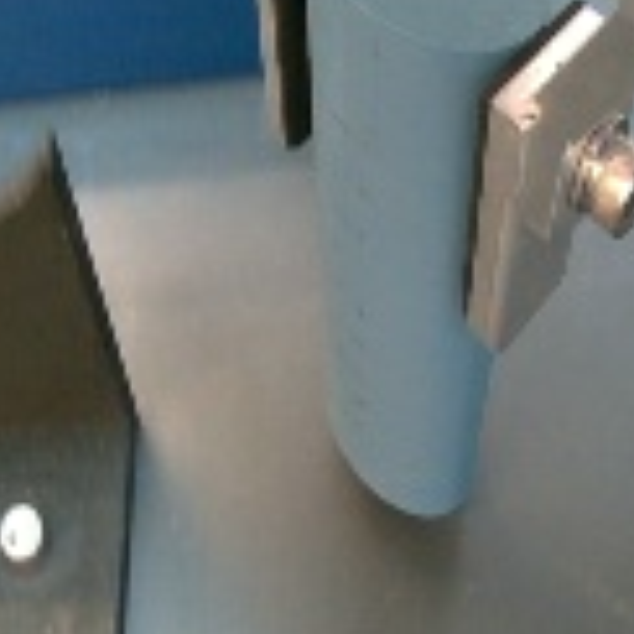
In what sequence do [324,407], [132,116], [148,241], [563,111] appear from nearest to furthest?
[563,111] < [324,407] < [148,241] < [132,116]

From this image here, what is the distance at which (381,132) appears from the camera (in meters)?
0.121

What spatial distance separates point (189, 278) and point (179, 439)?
0.041m

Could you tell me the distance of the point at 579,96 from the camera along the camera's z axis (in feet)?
0.347

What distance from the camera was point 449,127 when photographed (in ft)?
0.386

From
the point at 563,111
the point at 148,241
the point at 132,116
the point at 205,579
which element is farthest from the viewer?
the point at 132,116

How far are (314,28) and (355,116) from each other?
12mm

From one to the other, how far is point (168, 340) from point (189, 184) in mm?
46

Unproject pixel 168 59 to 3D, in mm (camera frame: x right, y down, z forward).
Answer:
(-49, -64, 274)

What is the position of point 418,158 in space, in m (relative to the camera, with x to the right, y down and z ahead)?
(0.015, -0.018, 0.121)

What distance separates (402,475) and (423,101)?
0.074 meters

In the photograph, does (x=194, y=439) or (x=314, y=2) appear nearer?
(x=314, y=2)

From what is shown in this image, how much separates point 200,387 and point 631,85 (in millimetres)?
143

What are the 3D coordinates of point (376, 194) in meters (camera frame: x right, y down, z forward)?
(0.010, -0.014, 0.128)

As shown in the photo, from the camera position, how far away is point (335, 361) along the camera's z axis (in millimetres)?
165

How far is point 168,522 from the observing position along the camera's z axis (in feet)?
0.668

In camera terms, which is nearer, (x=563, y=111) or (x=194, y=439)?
(x=563, y=111)

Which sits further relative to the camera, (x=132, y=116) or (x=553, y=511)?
(x=132, y=116)

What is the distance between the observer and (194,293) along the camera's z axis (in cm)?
23.7

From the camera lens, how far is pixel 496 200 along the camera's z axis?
0.116 metres

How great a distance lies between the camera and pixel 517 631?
0.185 meters

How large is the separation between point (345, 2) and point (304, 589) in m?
0.114

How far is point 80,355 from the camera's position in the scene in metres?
0.194
